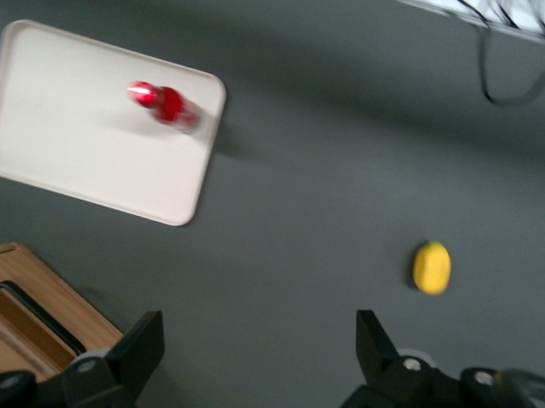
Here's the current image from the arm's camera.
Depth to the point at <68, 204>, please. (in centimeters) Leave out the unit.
57.5

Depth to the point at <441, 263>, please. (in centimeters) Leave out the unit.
54.0

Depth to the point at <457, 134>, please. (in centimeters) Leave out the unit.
56.4

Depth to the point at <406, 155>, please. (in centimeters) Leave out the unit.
56.7

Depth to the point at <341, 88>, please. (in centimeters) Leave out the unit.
55.6

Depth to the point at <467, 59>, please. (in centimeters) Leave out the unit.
55.2

